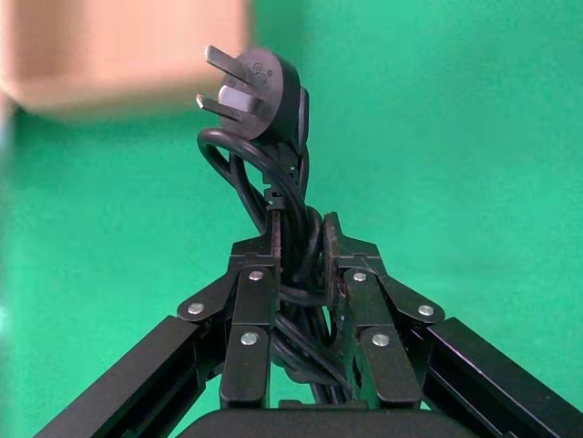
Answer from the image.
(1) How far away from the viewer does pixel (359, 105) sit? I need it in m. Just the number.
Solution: 0.294
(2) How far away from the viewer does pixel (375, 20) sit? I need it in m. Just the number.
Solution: 0.292
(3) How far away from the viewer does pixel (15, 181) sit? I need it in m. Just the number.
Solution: 0.330
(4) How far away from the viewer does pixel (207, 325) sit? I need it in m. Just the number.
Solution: 0.107
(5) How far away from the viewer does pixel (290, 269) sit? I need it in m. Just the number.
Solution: 0.160
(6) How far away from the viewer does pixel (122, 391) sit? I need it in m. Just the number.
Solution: 0.084
